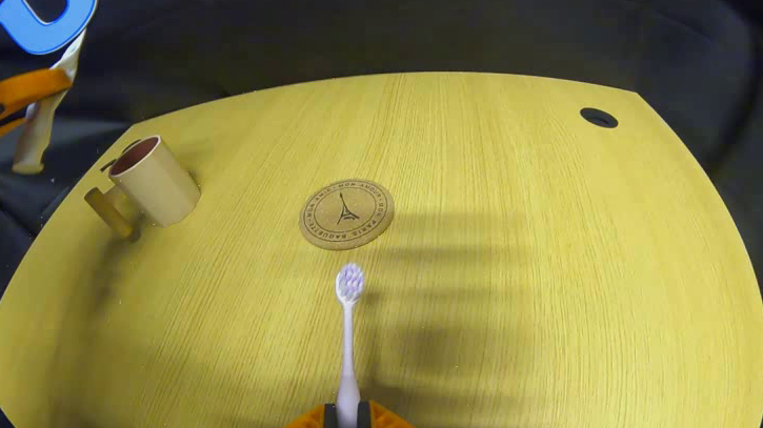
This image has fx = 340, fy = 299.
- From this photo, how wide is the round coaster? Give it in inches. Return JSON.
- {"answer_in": 3.6}
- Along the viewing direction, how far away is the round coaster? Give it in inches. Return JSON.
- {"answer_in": 12.8}
